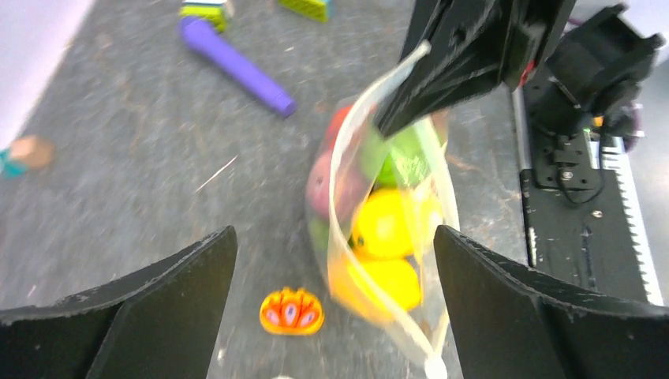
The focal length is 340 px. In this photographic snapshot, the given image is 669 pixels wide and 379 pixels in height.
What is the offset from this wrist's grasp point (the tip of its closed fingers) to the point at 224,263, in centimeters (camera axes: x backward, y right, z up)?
(1.7, -4.3, -1.0)

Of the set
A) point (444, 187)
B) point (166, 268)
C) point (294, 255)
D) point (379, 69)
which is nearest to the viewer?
point (166, 268)

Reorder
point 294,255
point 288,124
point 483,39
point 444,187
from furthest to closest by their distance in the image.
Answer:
point 288,124
point 294,255
point 444,187
point 483,39

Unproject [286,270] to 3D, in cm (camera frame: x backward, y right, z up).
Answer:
(-39.6, -6.2, -9.3)

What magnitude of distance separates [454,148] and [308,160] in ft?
0.636

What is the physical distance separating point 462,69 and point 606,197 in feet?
1.102

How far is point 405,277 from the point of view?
0.274 metres

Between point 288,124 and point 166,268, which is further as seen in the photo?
point 288,124

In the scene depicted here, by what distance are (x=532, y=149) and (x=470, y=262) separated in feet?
1.284

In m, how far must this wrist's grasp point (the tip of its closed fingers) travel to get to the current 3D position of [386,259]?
0.139

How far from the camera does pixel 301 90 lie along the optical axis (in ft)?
1.639

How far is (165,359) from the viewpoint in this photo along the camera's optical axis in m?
0.087

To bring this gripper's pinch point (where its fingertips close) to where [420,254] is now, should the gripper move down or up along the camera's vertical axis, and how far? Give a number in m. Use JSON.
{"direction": "down", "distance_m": 0.031}

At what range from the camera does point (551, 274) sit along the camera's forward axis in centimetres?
37.7

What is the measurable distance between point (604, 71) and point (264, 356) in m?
0.443

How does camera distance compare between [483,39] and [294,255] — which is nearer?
[483,39]

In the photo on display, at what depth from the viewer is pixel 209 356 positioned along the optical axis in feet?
0.386

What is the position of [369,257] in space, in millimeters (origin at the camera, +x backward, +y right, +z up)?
(-276, 24, -54)

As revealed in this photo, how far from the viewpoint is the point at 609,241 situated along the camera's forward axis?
1.264 feet

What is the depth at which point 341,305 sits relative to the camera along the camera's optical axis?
14.86 inches

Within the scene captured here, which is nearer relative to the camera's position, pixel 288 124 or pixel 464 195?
pixel 464 195

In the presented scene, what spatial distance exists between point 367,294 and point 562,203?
0.311 meters

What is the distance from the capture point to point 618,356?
54 mm

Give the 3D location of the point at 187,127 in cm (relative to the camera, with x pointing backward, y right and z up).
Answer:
(-48.4, -21.7, 9.0)

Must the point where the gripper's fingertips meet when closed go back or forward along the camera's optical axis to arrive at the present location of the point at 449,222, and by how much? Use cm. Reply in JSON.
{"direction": "forward", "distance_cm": 9.9}

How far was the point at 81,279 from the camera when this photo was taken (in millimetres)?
405

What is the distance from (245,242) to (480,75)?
0.317 meters
